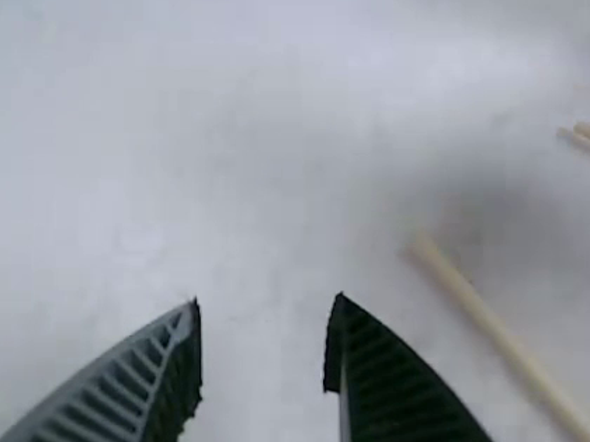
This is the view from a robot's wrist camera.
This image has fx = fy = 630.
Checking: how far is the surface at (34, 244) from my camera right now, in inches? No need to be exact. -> 9 inches
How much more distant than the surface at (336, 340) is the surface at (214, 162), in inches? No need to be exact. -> 5 inches
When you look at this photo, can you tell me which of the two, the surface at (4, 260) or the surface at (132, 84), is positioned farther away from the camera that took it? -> the surface at (132, 84)
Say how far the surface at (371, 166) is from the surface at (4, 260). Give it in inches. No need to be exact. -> 6 inches
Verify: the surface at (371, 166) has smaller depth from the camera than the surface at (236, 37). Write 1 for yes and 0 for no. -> 1
